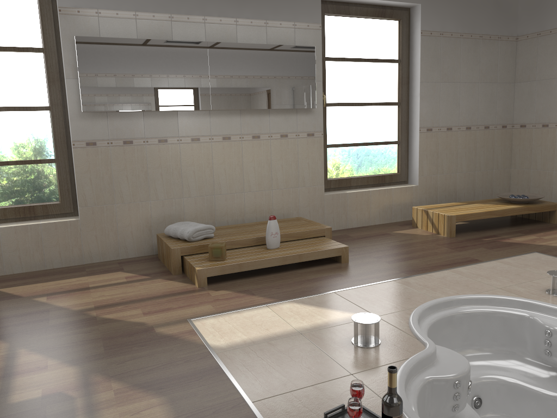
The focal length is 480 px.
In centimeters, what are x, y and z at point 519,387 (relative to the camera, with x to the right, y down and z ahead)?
(141, 104, 282)

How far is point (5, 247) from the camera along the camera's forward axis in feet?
12.9

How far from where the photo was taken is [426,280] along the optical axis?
3.47m

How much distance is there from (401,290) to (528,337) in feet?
2.64

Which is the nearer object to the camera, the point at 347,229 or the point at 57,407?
the point at 57,407

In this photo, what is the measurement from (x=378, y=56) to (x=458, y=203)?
6.14 ft

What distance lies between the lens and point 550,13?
18.2 feet

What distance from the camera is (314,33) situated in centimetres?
483

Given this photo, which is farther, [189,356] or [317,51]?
[317,51]

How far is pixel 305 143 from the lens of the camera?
4958mm

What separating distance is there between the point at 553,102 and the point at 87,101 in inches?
200

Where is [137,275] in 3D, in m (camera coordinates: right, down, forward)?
(-1.12, 0.53, 3.84)

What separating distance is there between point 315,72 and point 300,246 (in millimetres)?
1854

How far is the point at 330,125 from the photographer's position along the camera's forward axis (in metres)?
5.26

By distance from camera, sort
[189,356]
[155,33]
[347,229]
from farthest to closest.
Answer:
[347,229], [155,33], [189,356]

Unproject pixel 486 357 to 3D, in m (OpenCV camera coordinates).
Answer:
(1.31, 0.93, 3.04)

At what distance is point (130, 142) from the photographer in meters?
4.24

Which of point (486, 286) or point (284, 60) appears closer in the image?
point (486, 286)

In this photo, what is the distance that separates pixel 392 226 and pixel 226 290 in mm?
2578

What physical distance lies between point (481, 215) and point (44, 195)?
162 inches

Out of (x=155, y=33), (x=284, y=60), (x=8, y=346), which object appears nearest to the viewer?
(x=8, y=346)

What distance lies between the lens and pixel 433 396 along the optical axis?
225 cm

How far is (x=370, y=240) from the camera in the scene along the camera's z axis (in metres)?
4.74
